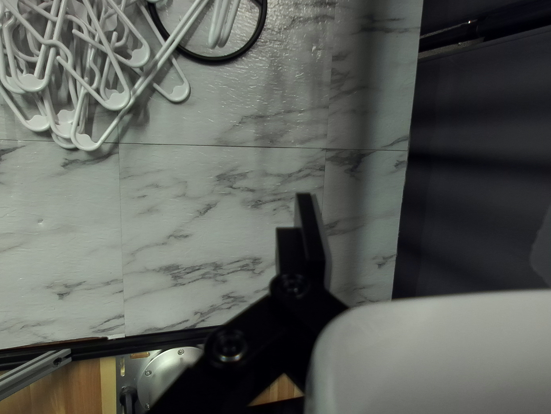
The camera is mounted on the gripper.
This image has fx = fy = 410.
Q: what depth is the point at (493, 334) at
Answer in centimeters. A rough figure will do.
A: 7 centimeters
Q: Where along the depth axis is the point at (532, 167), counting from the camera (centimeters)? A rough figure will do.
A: 63 centimeters
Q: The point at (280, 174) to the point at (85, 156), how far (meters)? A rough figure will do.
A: 0.28 meters
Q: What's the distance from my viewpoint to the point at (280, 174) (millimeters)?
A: 629 millimeters
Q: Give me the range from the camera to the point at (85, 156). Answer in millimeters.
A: 521 millimeters
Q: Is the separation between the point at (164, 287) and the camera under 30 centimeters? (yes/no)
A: no
